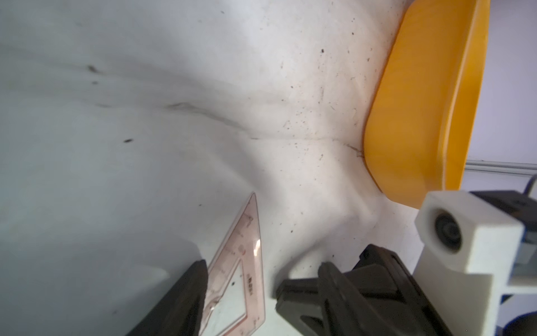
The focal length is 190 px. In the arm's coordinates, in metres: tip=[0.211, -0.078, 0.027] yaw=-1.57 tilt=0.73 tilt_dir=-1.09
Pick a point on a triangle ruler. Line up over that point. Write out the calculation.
Triangle ruler: pixel (238, 279)
Going straight down, the gripper lands at: (246, 256)
Error right in the picture ≈ -0.006 m
Error up in the picture ≈ -0.011 m
Picture right, in the arm's axes = (cos(yaw), sin(yaw)) = (cos(-1.57), sin(-1.57)) = (0.001, -1.000)
Picture up, in the arm's axes = (-sin(yaw), cos(yaw)) = (1.000, 0.001)
Move = error right × picture right + error up × picture up = -0.006 × (0.001, -1.000) + (-0.011) × (1.000, 0.001) = (-0.011, 0.006) m
Goal = tip + move = (0.211, -0.078) + (-0.011, 0.006) = (0.200, -0.072) m
Distance to move = √((-0.011)² + 0.006²) = 0.013 m
Lined up before moving (within 0.02 m)? 0.013 < 0.02, so yes
